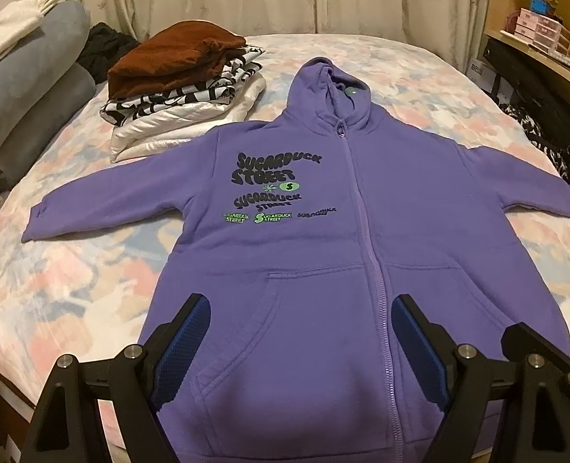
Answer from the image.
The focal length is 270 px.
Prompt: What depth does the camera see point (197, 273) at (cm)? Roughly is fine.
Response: Around 29 centimetres.

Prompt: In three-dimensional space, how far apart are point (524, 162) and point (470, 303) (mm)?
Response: I'd say 476 millimetres.

